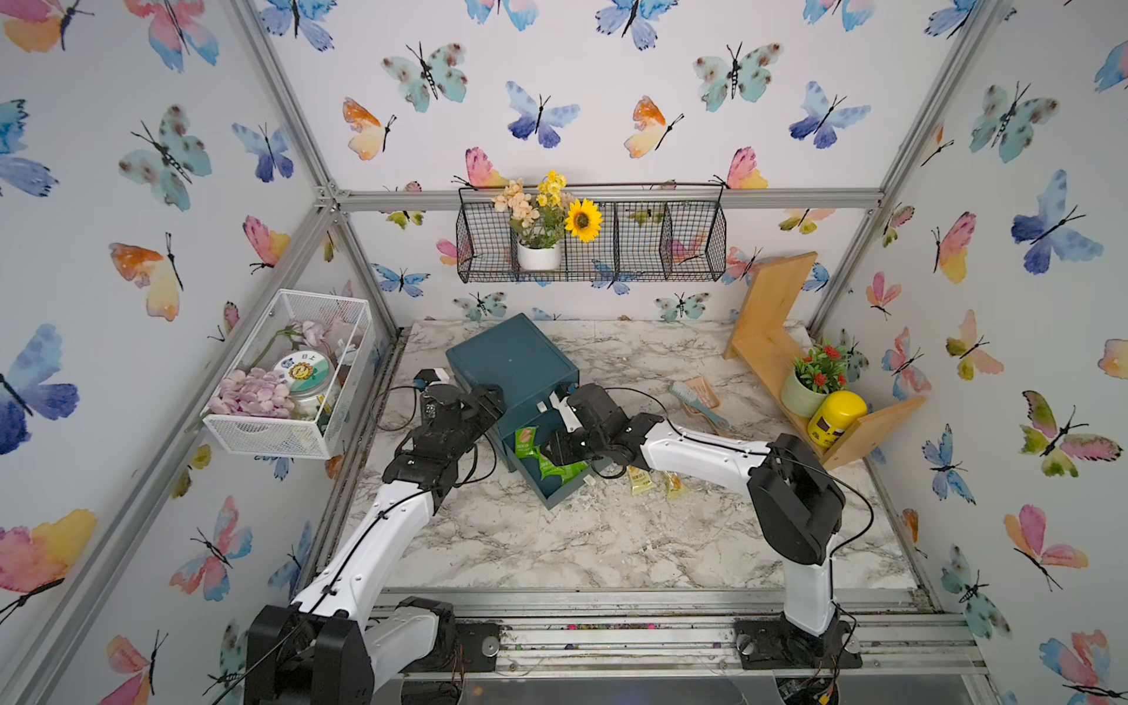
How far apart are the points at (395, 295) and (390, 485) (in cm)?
75.1
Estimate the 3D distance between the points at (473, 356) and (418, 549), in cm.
39.0
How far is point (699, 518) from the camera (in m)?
0.901
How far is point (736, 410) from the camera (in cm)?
106.8
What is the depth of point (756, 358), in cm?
107.1
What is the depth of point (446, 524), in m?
0.894
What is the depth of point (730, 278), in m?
1.151
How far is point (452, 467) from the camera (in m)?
0.613
